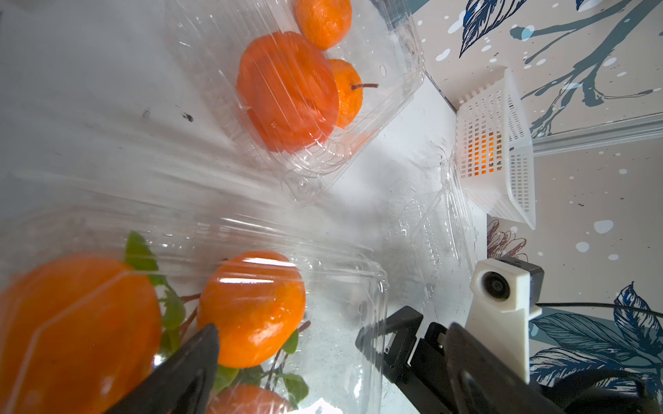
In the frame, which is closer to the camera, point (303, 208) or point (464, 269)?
point (303, 208)

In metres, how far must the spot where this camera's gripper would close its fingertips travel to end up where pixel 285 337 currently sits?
0.058

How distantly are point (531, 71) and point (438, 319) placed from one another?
1.669ft

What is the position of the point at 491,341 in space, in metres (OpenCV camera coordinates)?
(0.134, 0.108, 0.193)

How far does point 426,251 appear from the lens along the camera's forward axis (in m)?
0.408

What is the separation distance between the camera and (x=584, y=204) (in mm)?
596

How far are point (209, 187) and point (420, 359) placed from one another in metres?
0.240

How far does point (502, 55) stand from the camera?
453mm

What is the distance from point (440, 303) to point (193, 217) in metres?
0.440

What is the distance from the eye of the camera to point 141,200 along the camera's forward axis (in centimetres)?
14.4

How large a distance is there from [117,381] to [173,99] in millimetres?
151

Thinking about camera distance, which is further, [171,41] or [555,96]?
[555,96]

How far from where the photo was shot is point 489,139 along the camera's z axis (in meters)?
0.468

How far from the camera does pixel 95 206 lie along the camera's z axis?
0.130 m

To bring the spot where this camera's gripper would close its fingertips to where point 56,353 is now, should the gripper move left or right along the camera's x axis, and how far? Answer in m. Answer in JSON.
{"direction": "left", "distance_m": 0.084}

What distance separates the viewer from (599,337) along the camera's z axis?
0.530 meters

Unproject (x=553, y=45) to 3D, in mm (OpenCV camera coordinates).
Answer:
(407, -268, 422)

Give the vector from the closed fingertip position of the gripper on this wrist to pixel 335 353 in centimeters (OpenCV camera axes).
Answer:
(0.6, 10.1, 15.4)

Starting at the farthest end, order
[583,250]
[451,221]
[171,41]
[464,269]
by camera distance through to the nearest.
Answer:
[583,250] > [464,269] > [451,221] > [171,41]

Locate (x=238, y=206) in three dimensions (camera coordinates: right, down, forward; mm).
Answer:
(-73, 3, 186)

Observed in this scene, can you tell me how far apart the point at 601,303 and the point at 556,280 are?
82 millimetres

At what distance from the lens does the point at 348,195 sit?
0.909 feet

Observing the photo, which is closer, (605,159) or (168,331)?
(168,331)

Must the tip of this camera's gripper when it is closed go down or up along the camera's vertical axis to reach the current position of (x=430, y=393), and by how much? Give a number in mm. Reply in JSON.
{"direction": "down", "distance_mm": 105}

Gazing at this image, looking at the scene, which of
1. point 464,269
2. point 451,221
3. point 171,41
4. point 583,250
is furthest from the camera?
point 583,250

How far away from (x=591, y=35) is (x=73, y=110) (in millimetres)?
684

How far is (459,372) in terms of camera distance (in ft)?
0.280
